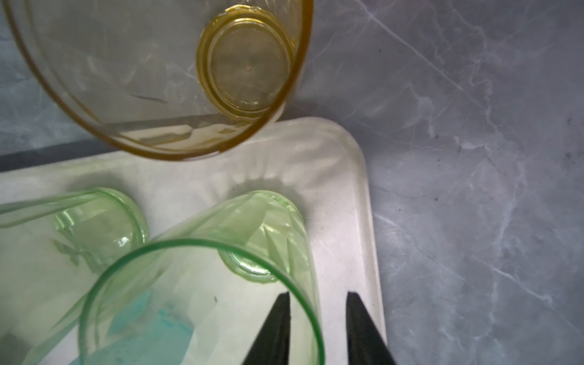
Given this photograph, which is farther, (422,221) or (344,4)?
(422,221)

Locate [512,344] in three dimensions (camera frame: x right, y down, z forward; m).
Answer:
(0.180, 0.124, 0.178)

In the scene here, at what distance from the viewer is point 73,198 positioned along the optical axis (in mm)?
154

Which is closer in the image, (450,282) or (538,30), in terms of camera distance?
(538,30)

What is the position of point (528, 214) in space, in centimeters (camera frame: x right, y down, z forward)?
(17.1, 2.2, 15.3)

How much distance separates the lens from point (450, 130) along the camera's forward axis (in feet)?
0.481

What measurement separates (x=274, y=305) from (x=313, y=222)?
3.39 inches

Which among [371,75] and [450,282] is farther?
[450,282]

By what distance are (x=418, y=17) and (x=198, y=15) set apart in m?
0.136

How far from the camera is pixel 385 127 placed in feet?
0.494

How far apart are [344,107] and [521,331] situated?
0.220 meters

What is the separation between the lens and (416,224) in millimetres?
164

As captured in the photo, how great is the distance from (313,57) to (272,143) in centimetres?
5.8

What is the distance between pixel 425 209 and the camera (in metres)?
0.160

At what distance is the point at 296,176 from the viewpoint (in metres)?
0.161

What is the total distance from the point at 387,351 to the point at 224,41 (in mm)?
165

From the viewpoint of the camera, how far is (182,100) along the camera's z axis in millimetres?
161

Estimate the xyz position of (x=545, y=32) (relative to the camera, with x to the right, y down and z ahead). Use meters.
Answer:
(0.160, -0.089, 0.127)

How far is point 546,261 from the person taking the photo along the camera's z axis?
0.160 m

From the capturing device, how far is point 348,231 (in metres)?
0.167

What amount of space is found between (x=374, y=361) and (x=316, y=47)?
149 mm
